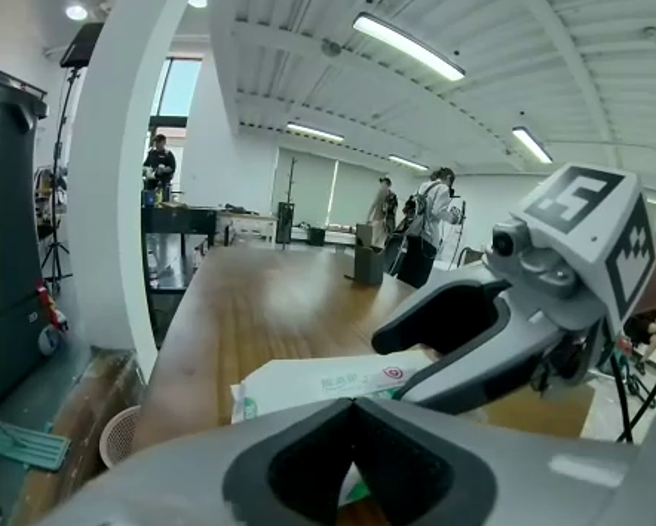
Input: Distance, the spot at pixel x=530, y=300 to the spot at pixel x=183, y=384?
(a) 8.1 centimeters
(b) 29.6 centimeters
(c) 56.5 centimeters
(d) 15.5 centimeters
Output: b
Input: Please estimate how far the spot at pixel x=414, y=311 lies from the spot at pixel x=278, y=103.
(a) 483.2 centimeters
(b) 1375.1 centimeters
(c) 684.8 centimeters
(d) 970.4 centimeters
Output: a
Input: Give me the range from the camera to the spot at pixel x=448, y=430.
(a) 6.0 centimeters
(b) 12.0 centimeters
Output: a
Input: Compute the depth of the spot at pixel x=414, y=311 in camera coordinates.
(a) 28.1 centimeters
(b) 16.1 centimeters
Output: b
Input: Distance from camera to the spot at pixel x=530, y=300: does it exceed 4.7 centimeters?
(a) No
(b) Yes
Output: b
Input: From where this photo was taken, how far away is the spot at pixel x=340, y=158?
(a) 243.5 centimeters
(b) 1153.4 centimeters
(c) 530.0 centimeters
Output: c
